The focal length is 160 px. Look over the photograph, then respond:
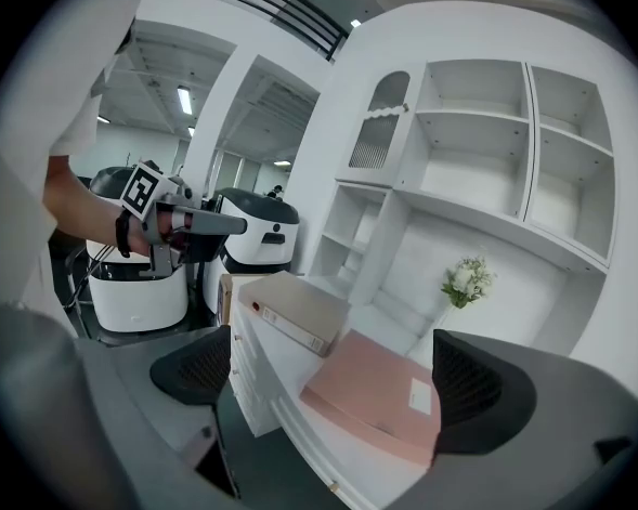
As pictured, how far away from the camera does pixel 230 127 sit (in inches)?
120.90

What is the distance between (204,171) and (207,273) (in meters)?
0.872

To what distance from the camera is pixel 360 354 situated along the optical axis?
368 mm

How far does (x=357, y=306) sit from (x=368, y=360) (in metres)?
0.361

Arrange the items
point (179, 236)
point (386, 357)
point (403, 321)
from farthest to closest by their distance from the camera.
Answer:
point (403, 321) → point (386, 357) → point (179, 236)

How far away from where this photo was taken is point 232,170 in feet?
16.183

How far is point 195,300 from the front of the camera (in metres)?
1.277

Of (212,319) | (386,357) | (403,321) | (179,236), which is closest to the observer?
(179,236)

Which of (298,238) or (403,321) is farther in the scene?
(298,238)

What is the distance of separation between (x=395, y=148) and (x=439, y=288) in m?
0.570

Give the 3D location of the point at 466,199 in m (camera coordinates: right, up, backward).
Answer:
(0.587, 0.217, -0.495)

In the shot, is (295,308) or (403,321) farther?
(403,321)

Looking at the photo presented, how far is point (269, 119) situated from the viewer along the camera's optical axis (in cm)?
259.2

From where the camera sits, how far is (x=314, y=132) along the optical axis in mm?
1350

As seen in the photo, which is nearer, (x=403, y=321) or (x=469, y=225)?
(x=469, y=225)

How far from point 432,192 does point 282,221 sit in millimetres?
851

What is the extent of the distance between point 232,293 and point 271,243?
484mm

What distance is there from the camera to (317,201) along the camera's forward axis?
1220mm

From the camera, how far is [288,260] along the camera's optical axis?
121.2cm

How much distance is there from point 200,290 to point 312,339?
1.222 meters

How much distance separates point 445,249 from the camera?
56.5cm

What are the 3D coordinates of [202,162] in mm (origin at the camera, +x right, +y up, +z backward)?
(-1001, 774, -1109)

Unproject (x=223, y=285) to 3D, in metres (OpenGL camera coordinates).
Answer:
(-0.433, -0.139, -0.682)
